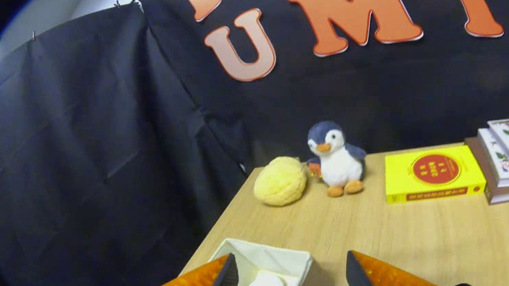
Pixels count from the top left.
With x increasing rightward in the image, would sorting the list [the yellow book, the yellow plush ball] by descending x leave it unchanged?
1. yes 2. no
1
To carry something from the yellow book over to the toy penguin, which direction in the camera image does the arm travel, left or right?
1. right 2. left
2
